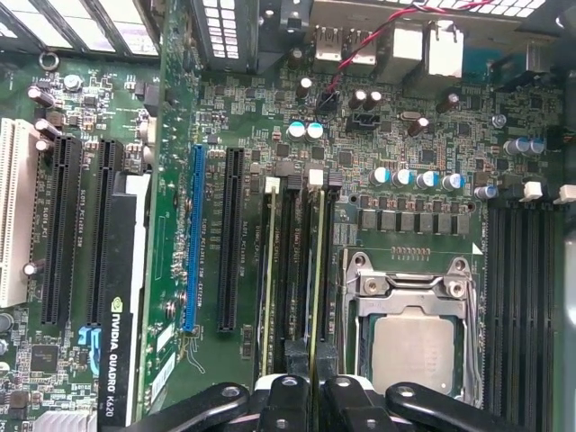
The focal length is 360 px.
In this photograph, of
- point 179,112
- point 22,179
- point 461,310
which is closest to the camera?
point 179,112

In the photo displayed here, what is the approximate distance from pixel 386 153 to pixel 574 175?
10.9 cm

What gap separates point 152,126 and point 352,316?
5.17 inches

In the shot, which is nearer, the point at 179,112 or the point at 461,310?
the point at 179,112

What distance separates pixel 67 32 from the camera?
0.526 ft

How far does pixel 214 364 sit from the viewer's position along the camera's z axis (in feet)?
0.589

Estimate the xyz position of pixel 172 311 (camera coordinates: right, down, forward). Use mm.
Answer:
(-44, 35, 138)

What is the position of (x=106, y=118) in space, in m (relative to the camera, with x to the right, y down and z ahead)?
(-0.091, -0.052, 0.180)

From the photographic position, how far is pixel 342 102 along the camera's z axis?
19.1 centimetres

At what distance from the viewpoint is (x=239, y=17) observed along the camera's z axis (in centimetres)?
14.1

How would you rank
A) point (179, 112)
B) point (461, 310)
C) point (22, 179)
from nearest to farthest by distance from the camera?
point (179, 112)
point (22, 179)
point (461, 310)

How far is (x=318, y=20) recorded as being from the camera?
0.556ft

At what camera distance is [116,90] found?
0.594 feet

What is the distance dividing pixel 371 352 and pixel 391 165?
0.099 metres

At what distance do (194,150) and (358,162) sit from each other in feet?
0.279

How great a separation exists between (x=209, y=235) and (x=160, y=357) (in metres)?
0.070

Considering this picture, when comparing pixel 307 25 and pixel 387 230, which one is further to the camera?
pixel 387 230

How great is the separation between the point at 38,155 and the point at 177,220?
9.1 centimetres

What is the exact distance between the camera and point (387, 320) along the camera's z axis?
0.182 m

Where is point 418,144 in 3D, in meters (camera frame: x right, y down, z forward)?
(0.072, -0.042, 0.195)

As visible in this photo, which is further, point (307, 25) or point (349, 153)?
point (349, 153)

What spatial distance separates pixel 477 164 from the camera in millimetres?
197

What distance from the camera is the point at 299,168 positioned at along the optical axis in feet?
0.616
